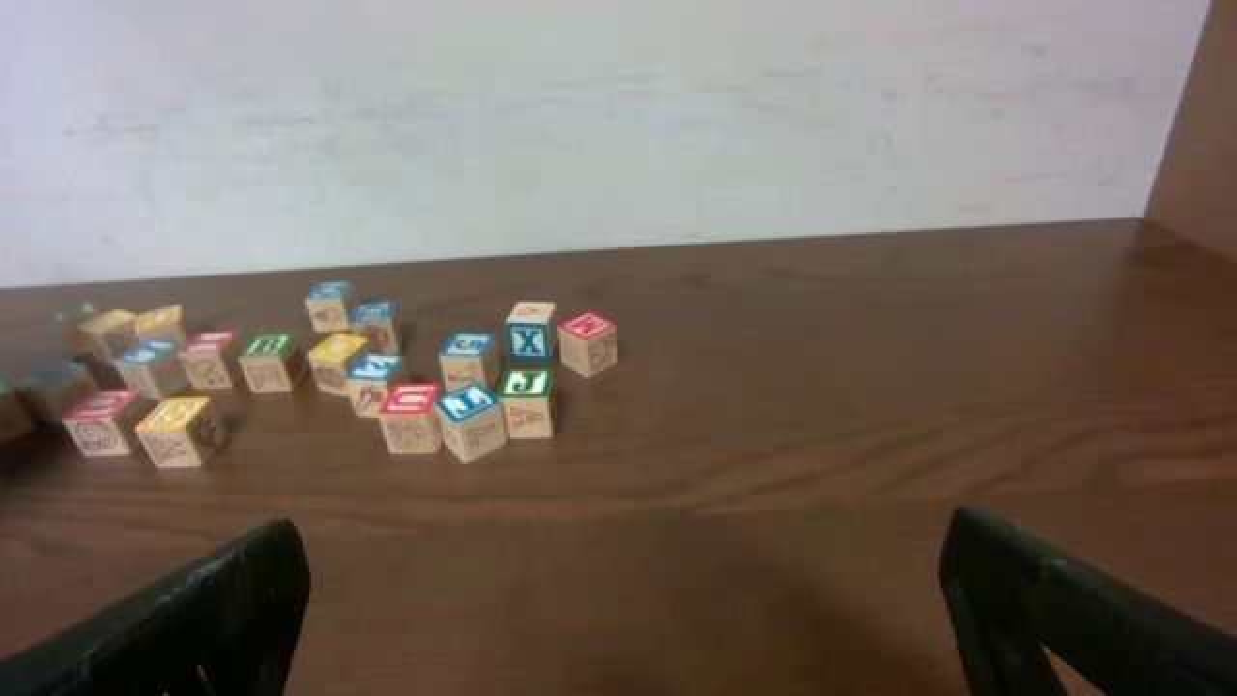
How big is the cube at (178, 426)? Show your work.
True size ≈ 4.7 cm
Opposite edges: (164, 400), (201, 465)
Size in pixels = √((201 - 164)² + (465 - 400)²) = 75 px
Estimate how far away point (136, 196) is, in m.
0.577
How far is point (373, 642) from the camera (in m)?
0.270
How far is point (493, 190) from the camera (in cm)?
58.6
